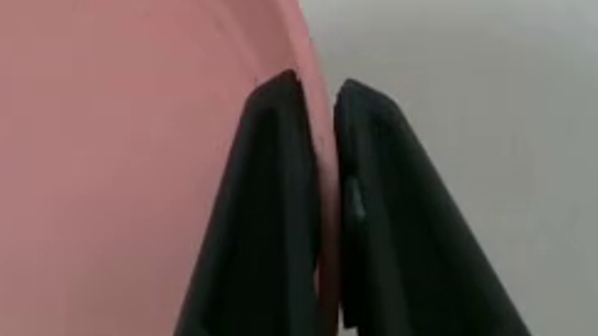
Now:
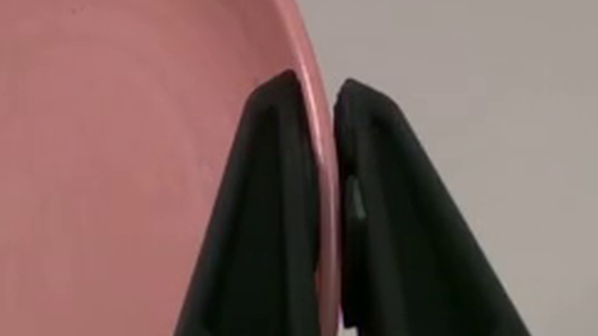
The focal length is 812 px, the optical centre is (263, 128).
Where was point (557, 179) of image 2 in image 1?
out of view
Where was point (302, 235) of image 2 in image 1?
on the gripper
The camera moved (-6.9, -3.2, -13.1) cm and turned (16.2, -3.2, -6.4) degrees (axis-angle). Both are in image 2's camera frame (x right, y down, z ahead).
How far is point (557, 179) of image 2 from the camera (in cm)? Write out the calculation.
Match in image 1: out of view, so can't triangulate
Depth by eye ≈ 40.6 cm
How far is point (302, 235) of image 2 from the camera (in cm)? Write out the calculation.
Match in image 1: it moves with the camera, so can't triangulate
Depth by eye ≈ 8.9 cm
